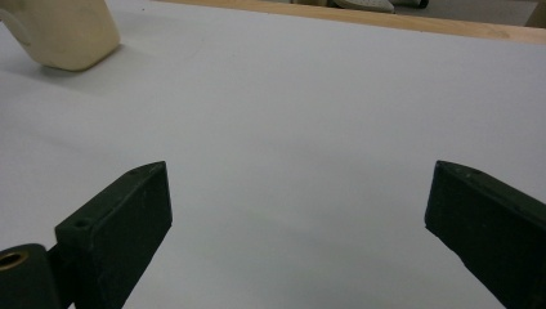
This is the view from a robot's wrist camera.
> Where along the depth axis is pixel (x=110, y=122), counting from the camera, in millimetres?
251 millimetres
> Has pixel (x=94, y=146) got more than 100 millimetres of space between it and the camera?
yes
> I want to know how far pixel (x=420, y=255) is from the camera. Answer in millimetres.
156 millimetres
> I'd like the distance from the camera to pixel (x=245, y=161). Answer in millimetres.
210 millimetres
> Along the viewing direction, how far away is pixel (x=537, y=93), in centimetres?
24.3 centimetres
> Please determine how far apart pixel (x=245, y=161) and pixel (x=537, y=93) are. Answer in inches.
10.3 inches
